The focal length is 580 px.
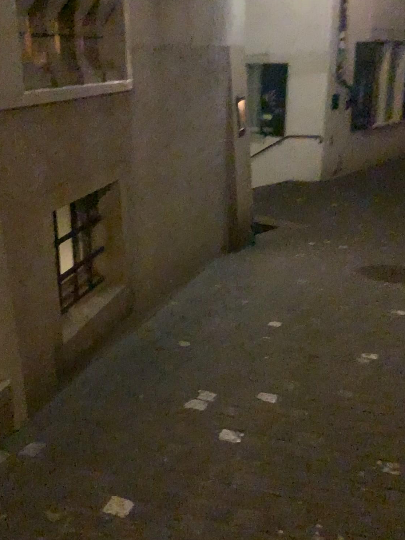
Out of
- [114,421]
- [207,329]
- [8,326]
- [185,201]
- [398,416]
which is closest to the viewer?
[8,326]

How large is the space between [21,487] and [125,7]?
270cm

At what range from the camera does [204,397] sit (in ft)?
9.93

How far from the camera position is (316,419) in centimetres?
288

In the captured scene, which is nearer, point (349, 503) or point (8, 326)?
point (349, 503)

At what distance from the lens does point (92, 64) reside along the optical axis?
3.19 metres

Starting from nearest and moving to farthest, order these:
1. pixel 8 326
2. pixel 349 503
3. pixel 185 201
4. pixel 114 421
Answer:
pixel 349 503 → pixel 8 326 → pixel 114 421 → pixel 185 201

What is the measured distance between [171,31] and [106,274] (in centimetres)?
193

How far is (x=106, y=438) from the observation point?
8.41 ft

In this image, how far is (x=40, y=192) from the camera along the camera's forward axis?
2.66 metres

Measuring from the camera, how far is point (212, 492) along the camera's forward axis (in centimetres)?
224

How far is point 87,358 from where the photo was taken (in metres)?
3.36

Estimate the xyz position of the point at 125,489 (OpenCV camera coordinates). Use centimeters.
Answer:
(-29, 84, 221)

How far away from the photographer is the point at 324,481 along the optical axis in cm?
237

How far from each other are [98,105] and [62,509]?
209 cm

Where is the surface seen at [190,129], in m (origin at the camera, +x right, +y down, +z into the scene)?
(-0.10, -1.20, 4.92)

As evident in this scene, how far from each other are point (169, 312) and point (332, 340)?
1197mm

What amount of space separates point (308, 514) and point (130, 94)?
8.58 feet

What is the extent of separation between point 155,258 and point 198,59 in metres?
1.83

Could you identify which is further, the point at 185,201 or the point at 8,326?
the point at 185,201

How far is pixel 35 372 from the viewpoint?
274 centimetres

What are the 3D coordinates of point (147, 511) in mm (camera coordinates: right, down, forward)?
(-200, 871, 2098)
